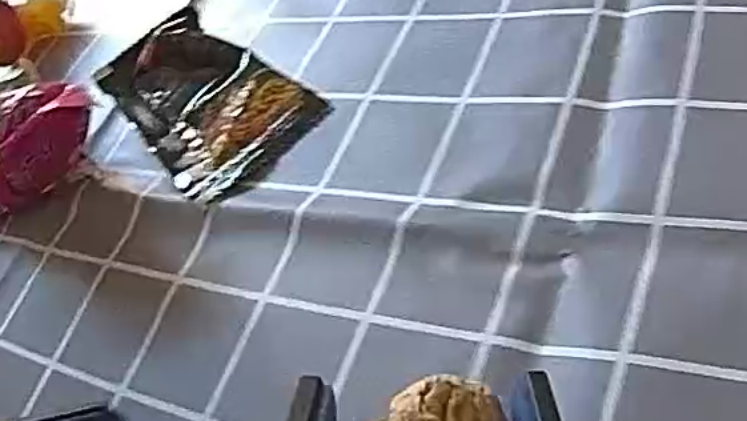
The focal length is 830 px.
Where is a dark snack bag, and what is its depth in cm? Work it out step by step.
Location: (205, 103)
Endpoints: (149, 146), (261, 60)
Size in the image = sqrt((261 - 149)^2 + (146 - 60)^2) = 141 px
Real size: about 5.1 cm
Distance = focal length * real size / size in the image = 830 * 5.1 / 141 = 30.0 cm
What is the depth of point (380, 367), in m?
0.200
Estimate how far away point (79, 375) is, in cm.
23.3
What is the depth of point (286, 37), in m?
0.305
